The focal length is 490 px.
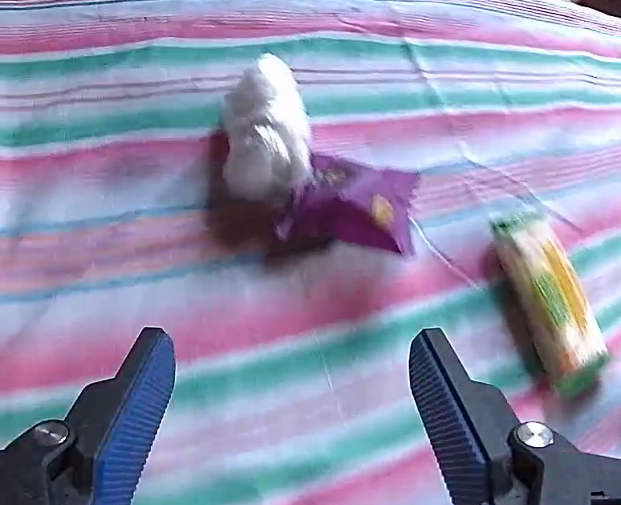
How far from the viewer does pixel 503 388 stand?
24.6cm

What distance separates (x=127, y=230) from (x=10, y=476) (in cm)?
16.3

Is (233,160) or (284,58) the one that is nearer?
(233,160)

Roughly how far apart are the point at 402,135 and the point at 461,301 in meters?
0.107

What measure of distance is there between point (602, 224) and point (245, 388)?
28.7 cm

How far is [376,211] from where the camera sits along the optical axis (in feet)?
0.736

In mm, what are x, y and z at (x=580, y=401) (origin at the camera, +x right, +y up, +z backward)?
(163, -93, -259)

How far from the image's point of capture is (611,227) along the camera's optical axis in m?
0.330

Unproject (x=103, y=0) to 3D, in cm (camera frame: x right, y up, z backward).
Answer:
(-13.0, 15.5, -26.0)

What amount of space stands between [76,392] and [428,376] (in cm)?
14.5

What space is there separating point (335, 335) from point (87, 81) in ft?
0.606

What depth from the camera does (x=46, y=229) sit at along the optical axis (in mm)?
200

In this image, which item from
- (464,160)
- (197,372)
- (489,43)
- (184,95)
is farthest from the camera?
(489,43)

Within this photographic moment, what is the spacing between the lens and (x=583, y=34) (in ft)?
1.465

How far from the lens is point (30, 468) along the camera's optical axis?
0.212 ft

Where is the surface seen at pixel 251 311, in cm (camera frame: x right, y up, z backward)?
(-2.6, -2.7, -22.1)

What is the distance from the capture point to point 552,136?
34.7cm

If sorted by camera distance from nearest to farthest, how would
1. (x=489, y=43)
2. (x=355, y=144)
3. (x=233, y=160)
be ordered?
(x=233, y=160), (x=355, y=144), (x=489, y=43)

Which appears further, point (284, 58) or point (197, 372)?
point (284, 58)

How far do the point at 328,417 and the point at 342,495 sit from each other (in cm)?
3.7

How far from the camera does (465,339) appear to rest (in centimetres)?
25.2

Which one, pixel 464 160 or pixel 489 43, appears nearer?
pixel 464 160

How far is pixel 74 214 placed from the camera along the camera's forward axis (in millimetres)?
207
